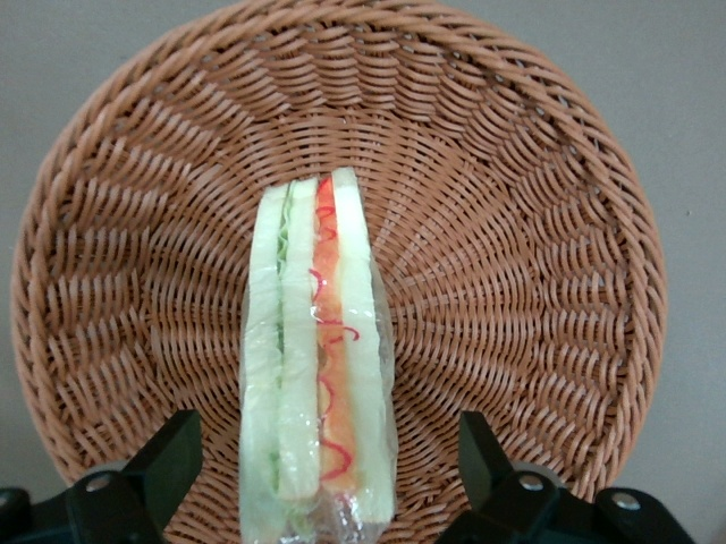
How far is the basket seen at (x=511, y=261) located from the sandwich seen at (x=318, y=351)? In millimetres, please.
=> 131 mm
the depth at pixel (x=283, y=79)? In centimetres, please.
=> 20.5 cm
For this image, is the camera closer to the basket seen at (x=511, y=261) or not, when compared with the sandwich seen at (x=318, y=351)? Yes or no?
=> no
